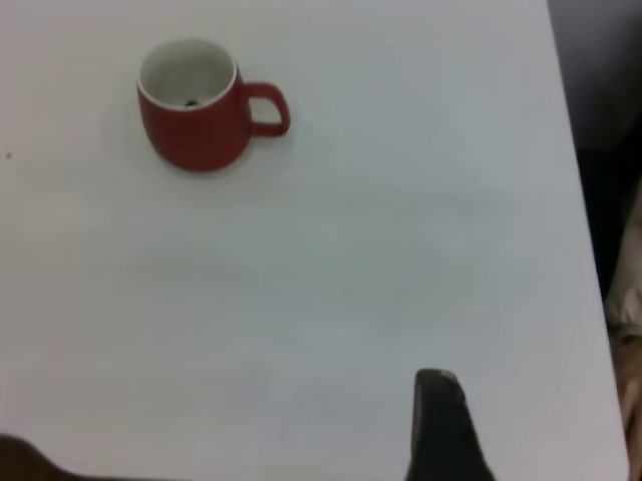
**What's the distance to the surface at <256, 308> from the camera position in centimetres? Just the number.**
49.0

**nearer the camera? the surface at <307, 277> or the surface at <313, 52>**
surface at <307, 277>

**Please report the distance between the lens and the surface at <479, 428>. I need it in centimetres. Just the number.**
45.3

**How far is the surface at <414, 349> from where the picture was taken in centimetres? Just the number.**
47.8

**I'd like the distance from the camera to the surface at <365, 197>. I need it in centimetres. Just the number.**
54.1

